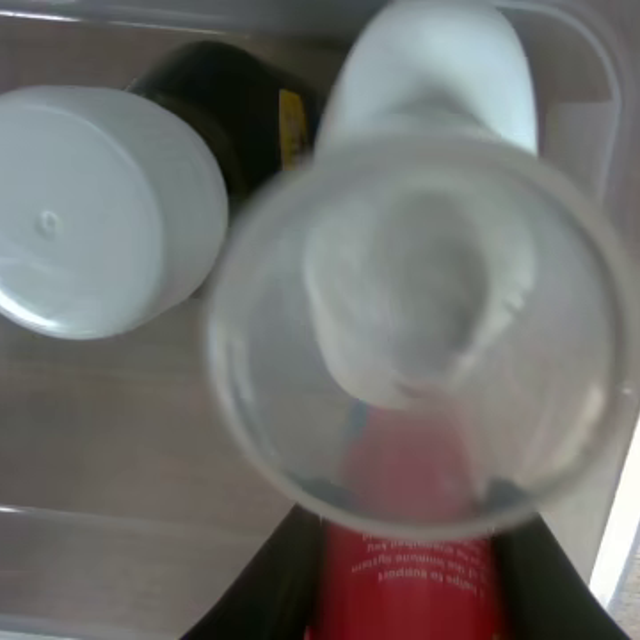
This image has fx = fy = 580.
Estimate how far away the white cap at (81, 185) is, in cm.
6.7
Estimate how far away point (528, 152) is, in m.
0.07
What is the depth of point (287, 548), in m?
0.07
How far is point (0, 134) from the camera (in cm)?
6.4
